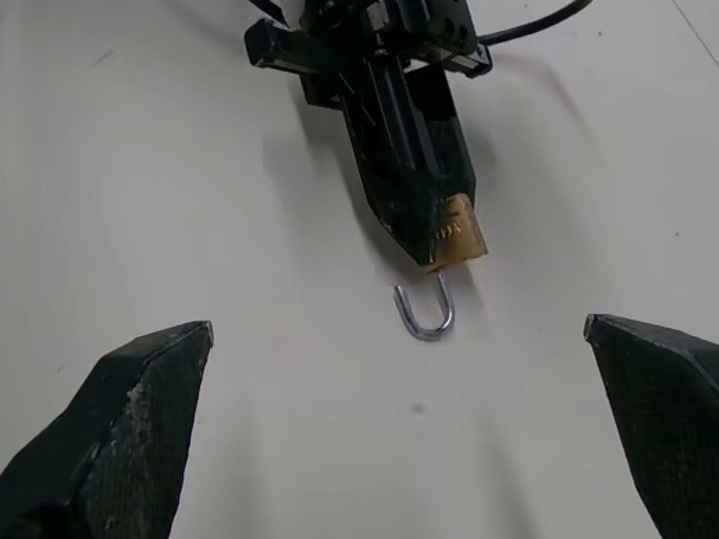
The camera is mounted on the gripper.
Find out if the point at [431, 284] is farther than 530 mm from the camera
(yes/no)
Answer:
No.
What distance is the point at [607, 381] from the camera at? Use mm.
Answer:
97 mm, roughly.
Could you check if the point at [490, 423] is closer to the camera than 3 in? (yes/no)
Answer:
No.
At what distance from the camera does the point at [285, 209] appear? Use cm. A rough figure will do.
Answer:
About 22 cm.
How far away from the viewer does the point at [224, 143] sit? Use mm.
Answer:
It's roughly 226 mm from the lens.
